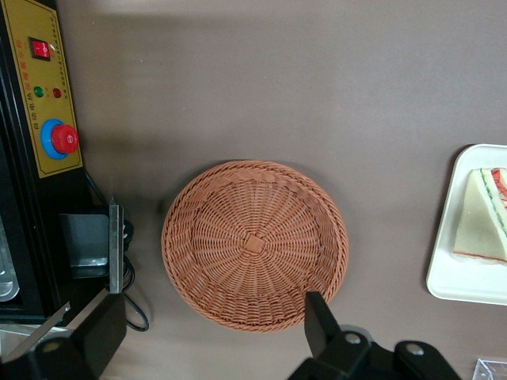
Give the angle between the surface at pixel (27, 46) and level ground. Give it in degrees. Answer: 88
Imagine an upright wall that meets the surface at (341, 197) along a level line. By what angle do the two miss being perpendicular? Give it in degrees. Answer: 0
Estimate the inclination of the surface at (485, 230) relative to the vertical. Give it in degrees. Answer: 3
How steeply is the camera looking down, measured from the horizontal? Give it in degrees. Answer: 74
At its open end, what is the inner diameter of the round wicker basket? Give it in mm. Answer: 273
